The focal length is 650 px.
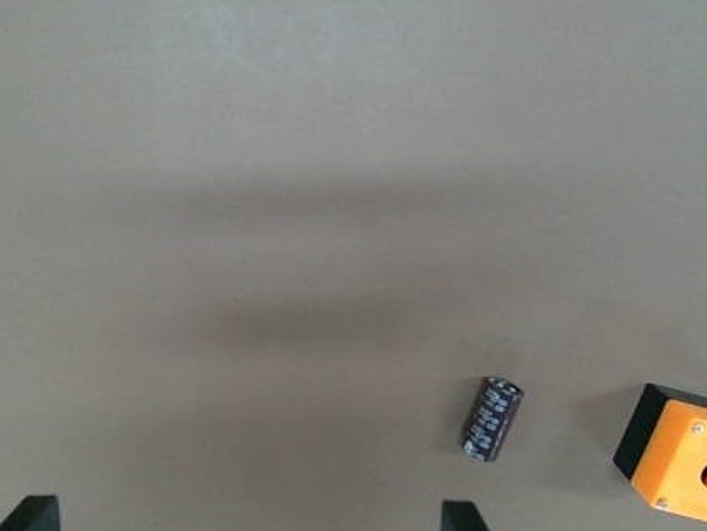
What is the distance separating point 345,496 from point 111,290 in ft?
0.855

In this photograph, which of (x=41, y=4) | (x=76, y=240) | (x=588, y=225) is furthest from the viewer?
(x=588, y=225)

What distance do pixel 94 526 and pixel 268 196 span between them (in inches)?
12.81

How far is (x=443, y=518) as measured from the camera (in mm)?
152

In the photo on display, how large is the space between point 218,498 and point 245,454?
4.8 cm

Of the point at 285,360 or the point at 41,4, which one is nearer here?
the point at 41,4

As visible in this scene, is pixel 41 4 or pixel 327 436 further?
pixel 327 436

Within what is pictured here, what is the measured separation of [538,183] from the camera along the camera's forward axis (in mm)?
496

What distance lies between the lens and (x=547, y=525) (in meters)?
0.571

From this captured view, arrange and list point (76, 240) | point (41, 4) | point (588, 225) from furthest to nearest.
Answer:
point (588, 225) → point (76, 240) → point (41, 4)

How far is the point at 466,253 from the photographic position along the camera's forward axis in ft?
1.656

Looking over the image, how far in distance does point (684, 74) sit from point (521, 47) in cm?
12.0

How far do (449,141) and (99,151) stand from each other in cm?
25.6

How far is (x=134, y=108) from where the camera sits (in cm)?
45.7

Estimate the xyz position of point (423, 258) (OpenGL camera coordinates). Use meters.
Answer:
(0.052, 0.005, -0.502)

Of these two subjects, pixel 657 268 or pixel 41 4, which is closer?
pixel 41 4

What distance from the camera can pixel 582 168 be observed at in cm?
49.6

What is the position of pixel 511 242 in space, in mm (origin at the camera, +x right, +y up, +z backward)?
(119, 18, -505)

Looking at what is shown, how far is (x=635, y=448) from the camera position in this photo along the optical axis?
1.759 feet

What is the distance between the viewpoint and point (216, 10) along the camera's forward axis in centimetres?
44.6

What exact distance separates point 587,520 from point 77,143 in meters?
0.522

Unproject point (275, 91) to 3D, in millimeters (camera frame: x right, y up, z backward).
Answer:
(-56, 124, -463)

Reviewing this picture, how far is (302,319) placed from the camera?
1.660ft
